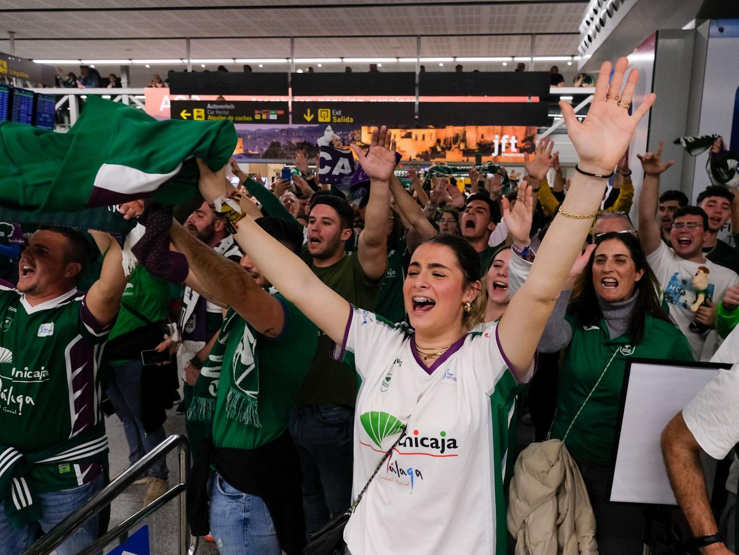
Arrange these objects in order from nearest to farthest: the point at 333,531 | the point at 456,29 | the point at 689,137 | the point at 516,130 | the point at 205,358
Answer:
the point at 333,531 → the point at 205,358 → the point at 689,137 → the point at 516,130 → the point at 456,29

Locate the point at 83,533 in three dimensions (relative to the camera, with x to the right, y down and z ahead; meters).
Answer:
(-1.07, 0.95, 2.34)

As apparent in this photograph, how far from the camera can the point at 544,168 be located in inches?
126

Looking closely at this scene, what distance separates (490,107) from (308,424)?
574cm

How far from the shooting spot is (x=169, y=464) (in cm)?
428

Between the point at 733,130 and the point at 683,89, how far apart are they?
53 centimetres

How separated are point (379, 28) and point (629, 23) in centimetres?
485

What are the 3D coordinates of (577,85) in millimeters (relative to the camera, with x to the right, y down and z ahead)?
(3312, -3040, 9576)

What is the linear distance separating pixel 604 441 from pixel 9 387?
2.14 m

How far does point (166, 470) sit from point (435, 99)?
18.1 ft

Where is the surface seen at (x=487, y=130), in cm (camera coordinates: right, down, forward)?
(157, -195, 804)

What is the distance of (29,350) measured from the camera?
7.48 feet

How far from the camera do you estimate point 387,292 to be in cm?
320

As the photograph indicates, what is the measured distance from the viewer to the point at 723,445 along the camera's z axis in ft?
4.90

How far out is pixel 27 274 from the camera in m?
2.34

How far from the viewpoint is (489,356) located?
152cm

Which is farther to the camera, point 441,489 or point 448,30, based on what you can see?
point 448,30

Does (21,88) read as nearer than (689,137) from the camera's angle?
No

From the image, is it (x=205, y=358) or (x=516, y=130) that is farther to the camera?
(x=516, y=130)

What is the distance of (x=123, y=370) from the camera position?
12.1 feet

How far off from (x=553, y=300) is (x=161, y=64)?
14.0 m

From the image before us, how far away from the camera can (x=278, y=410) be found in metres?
1.97

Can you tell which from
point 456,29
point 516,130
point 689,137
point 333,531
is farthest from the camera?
point 456,29
